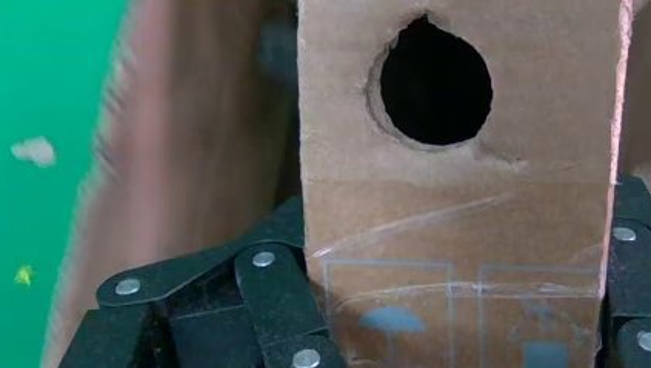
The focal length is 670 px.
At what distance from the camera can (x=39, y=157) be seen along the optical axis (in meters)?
0.562

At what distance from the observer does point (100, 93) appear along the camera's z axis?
55.1 cm

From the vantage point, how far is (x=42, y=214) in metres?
0.563

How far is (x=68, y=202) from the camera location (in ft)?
1.833

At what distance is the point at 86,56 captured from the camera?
0.551 m

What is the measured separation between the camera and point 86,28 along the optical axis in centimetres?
55.0

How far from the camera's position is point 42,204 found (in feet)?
1.845

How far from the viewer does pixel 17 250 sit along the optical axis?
0.567 metres

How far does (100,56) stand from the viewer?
1.802ft
